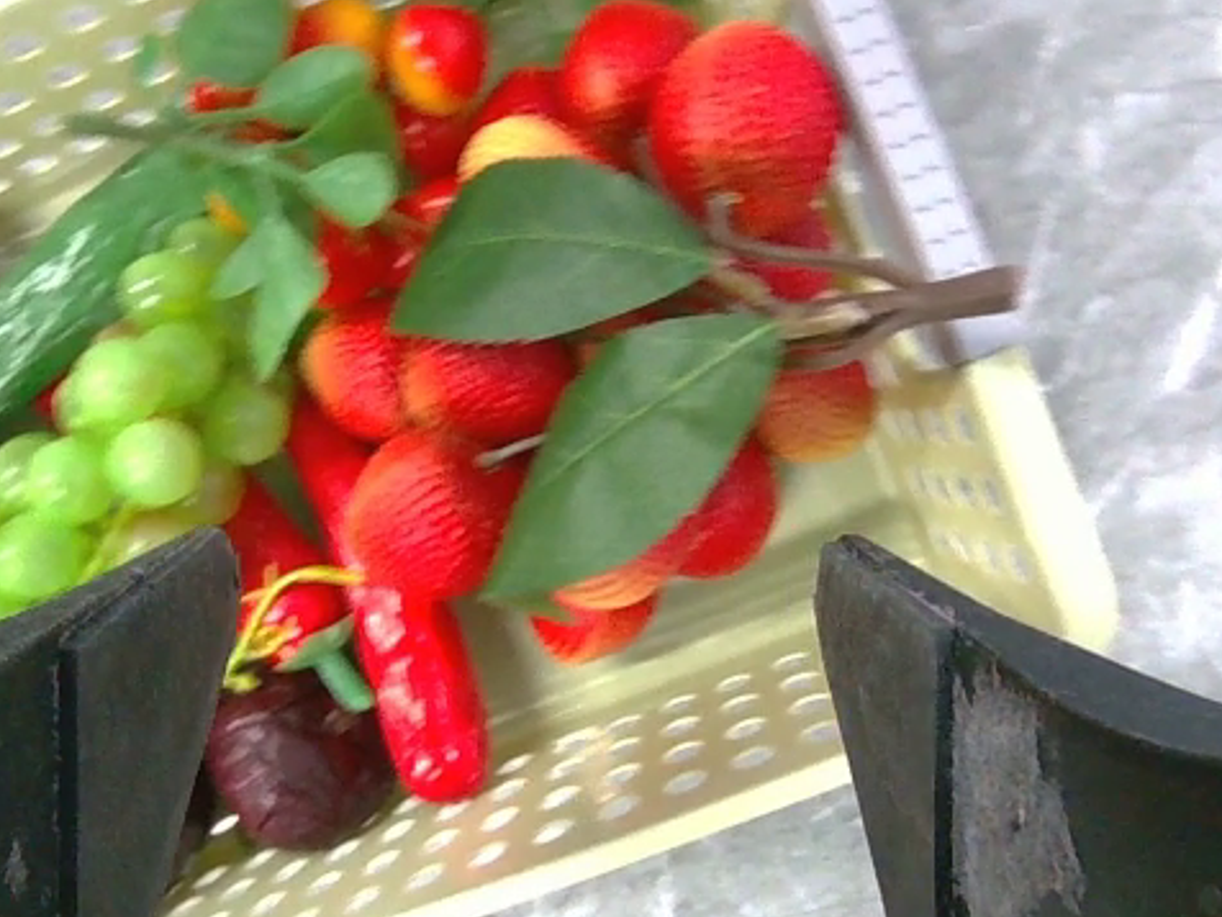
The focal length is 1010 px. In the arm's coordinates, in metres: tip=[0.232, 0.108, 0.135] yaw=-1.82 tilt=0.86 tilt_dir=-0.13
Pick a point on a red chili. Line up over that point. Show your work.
Red chili: at (409, 640)
Where the gripper would land: (571, 521)
Error right in the image ≈ -0.044 m
Error up in the image ≈ -0.034 m
Image right, in the arm's axes = (cos(yaw), sin(yaw)) = (cos(-1.82), sin(-1.82)) = (-0.247, -0.969)
Image up, in the arm's axes = (-sin(yaw), cos(yaw)) = (0.969, -0.247)
Move = error right * image right + error up * image up = -0.044 * (-0.247, -0.969) + (-0.034) * (0.969, -0.247) = (-0.022, 0.051) m
New position = tip + move = (0.232, 0.108) + (-0.022, 0.051) = (0.210, 0.159) m
Distance to move = sqrt((-0.022)^2 + 0.051^2) = 0.056 m
Lined up already (within 0.02 m)? 0.056 >= 0.02, so no
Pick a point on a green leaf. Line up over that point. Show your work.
Green leaf: at (650, 427)
Where the gripper would land: (571, 521)
Error right in the image ≈ 0.015 m
Error up in the image ≈ 0.018 m
Image right, in the arm's axes = (cos(yaw), sin(yaw)) = (cos(-1.82), sin(-1.82)) = (-0.247, -0.969)
Image up, in the arm's axes = (-sin(yaw), cos(yaw)) = (0.969, -0.247)
Move = error right * image right + error up * image up = 0.015 * (-0.247, -0.969) + 0.018 * (0.969, -0.247) = (0.014, -0.019) m
New position = tip + move = (0.232, 0.108) + (0.014, -0.019) = (0.246, 0.089) m
Distance to move = sqrt(0.014^2 + (-0.019)^2) = 0.024 m
Lined up already (within 0.02 m)? 0.024 >= 0.02, so no
